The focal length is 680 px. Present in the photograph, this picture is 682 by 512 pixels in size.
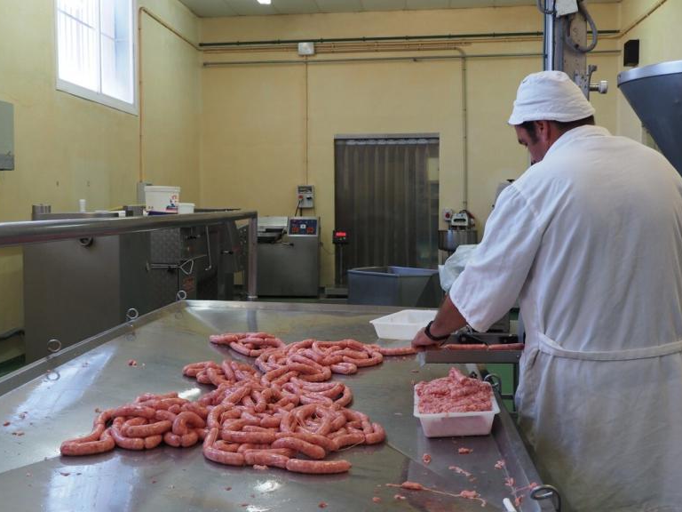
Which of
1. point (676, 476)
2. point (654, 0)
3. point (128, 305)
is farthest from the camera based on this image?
point (654, 0)

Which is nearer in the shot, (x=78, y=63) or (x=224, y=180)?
(x=78, y=63)

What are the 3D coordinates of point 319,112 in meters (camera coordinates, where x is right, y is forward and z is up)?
(-0.26, 8.12, 1.71)

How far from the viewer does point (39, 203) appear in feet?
16.1

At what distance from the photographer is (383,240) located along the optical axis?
8164 mm

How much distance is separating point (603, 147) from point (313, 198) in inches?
258

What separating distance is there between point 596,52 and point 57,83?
5.74 meters

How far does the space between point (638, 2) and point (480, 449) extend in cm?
695

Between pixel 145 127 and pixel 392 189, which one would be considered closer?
pixel 145 127

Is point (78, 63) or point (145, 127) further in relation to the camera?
point (145, 127)

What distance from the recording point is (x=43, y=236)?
138 centimetres

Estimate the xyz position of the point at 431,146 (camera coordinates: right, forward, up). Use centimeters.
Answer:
(106, 805, 129)

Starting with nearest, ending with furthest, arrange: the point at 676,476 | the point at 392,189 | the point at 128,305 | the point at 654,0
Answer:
the point at 676,476, the point at 128,305, the point at 654,0, the point at 392,189

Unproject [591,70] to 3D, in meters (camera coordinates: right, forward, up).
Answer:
(1.16, 3.17, 0.86)

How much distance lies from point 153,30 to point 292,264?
2.80m

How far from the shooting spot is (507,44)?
7.82 metres

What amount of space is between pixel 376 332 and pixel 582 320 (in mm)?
1016

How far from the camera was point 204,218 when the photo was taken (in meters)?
2.59

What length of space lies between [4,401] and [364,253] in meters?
6.59

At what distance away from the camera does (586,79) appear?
10.2 feet

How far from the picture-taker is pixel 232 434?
1459mm

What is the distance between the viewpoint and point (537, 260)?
1.65m

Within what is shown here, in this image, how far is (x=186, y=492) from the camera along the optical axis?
4.13 feet
